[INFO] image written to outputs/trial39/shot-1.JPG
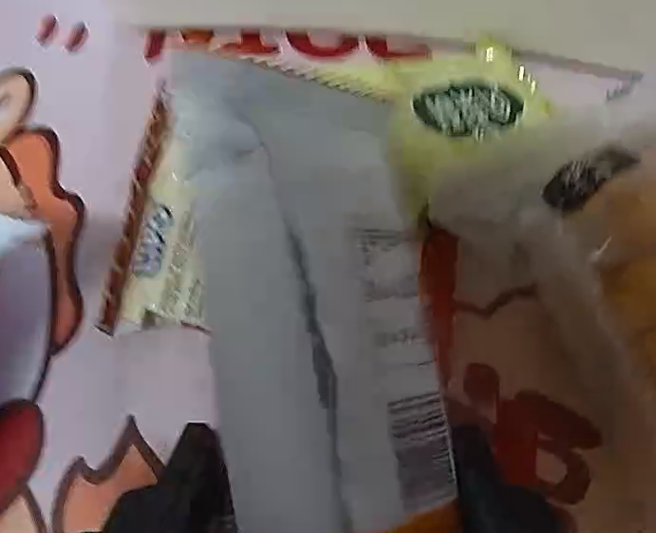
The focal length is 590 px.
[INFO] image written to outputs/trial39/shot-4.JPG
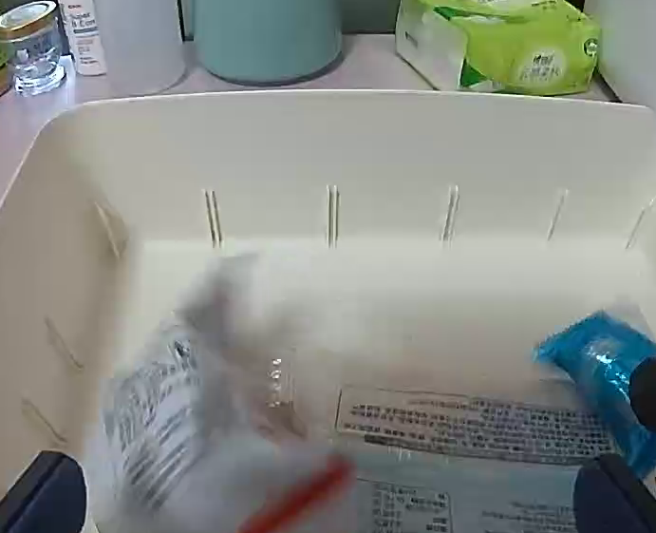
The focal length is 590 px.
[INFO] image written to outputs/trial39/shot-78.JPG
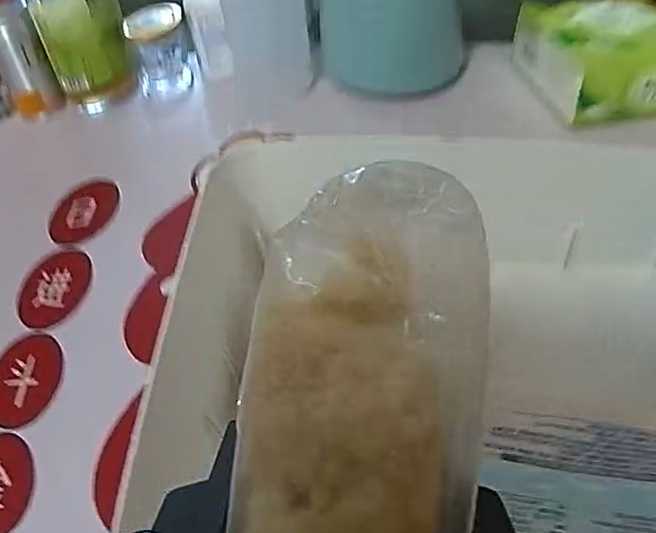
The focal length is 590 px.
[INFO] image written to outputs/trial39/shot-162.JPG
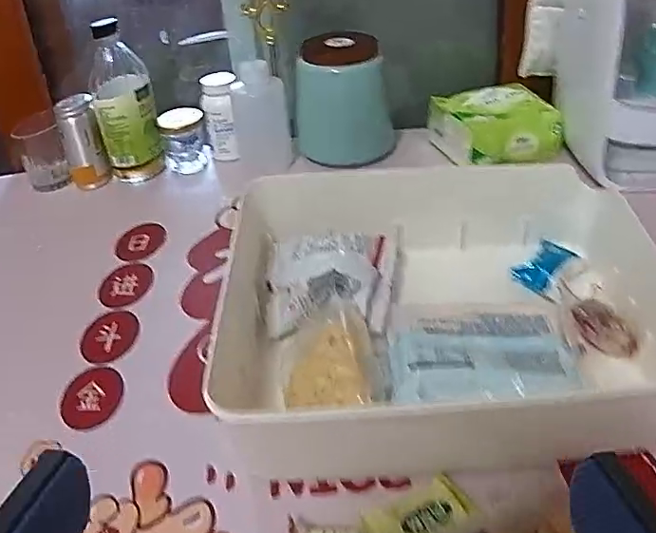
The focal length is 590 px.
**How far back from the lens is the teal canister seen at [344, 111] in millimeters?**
621 mm

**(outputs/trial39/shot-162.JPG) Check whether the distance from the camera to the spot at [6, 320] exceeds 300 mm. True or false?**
true

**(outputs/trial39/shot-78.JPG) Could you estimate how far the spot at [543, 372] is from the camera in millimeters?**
284 mm

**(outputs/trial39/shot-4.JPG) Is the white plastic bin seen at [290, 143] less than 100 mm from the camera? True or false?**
false

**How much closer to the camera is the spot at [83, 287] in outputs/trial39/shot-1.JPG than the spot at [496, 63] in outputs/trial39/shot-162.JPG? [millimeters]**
577 mm

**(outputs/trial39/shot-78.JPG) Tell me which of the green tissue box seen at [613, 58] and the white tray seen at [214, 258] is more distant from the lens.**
the green tissue box

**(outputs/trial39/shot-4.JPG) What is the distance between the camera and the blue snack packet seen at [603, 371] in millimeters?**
191 mm

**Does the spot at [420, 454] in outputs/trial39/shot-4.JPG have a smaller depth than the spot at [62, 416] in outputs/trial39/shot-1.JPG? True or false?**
false

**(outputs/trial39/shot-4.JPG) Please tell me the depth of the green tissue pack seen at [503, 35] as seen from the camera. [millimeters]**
364 mm

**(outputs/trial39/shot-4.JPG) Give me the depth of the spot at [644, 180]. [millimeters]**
274 mm

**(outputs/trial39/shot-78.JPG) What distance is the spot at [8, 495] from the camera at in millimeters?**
263 mm

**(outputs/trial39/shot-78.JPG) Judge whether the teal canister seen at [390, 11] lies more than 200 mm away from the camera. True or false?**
true

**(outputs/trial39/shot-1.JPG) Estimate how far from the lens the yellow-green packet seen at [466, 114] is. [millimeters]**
139 mm

